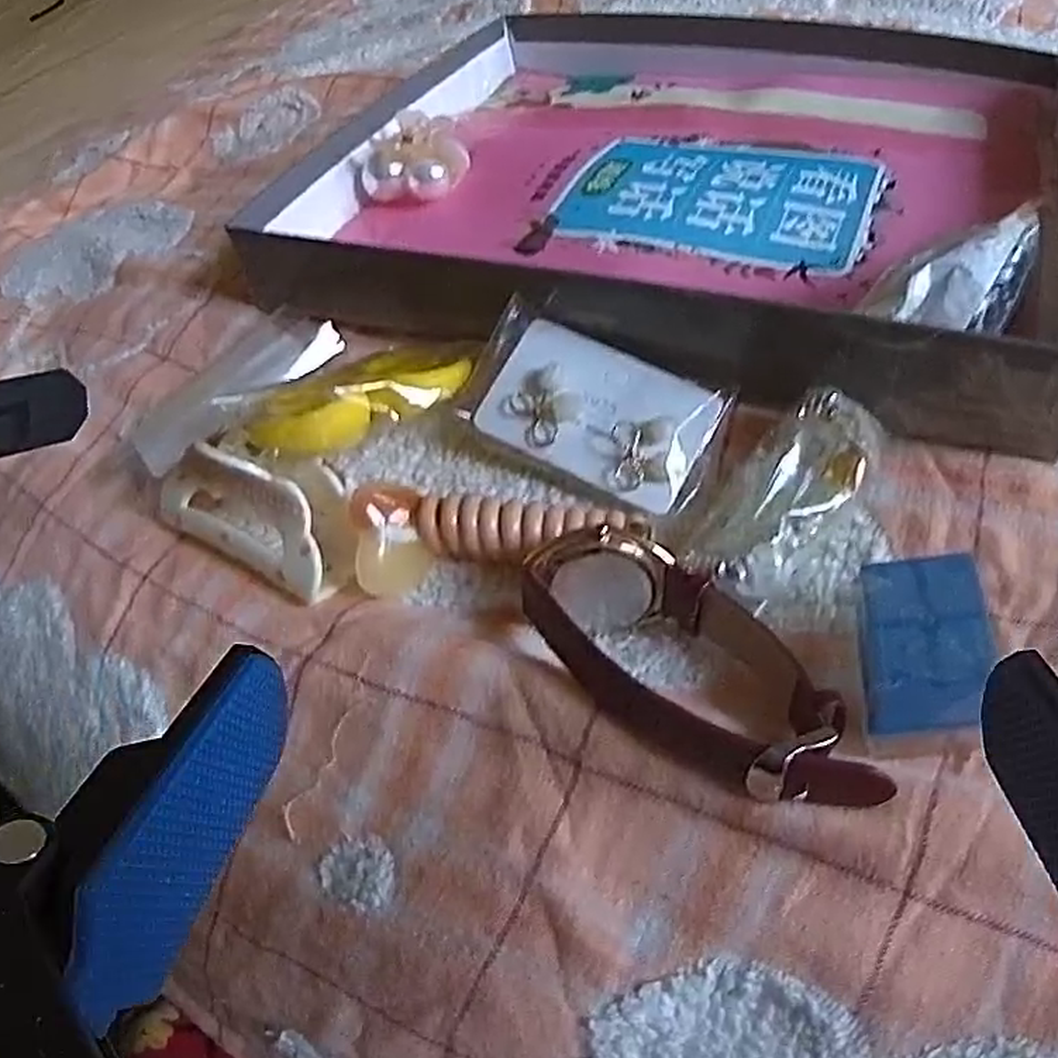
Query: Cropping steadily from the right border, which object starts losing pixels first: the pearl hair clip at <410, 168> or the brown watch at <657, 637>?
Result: The brown watch
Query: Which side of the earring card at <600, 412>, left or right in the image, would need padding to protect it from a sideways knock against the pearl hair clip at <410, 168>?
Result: Left
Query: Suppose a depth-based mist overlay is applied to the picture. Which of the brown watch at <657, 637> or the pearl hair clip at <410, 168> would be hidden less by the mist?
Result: The brown watch
